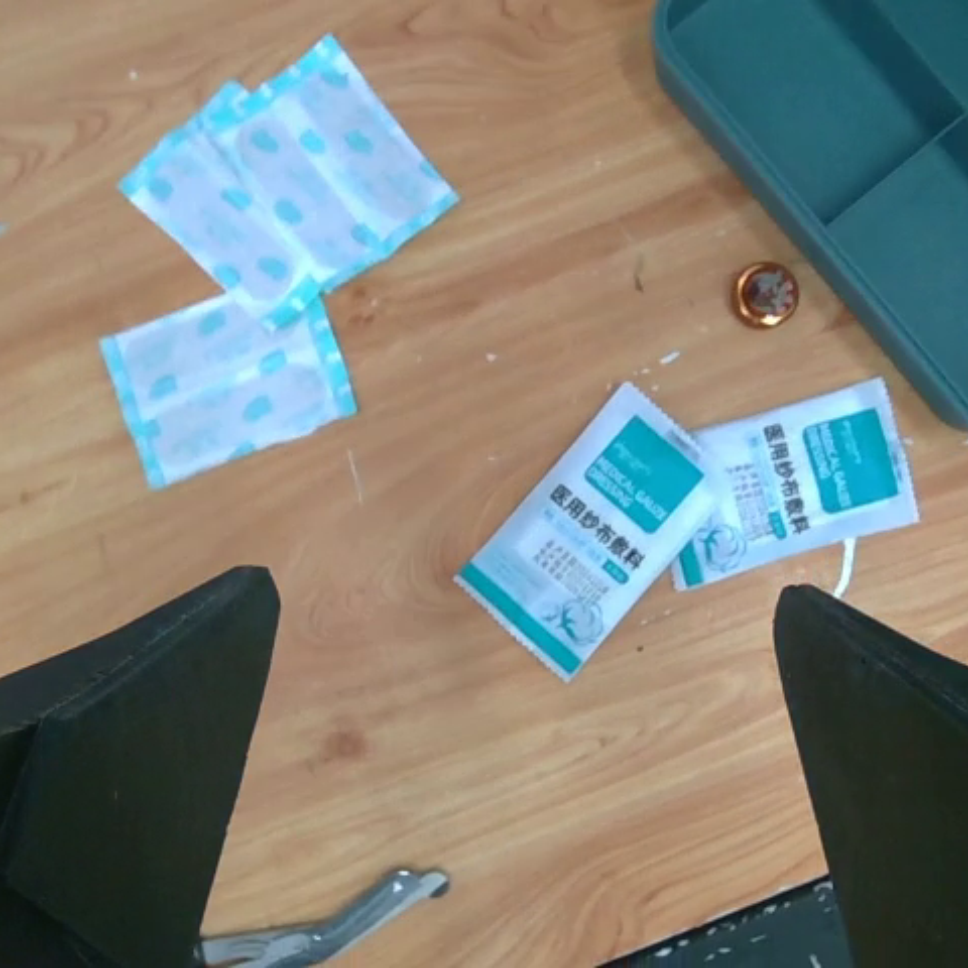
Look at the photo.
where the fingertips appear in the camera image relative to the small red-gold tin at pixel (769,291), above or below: Below.
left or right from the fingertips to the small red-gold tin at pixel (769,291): Right.
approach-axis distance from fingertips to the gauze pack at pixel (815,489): 14.0 cm.
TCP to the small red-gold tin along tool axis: 19.8 cm.
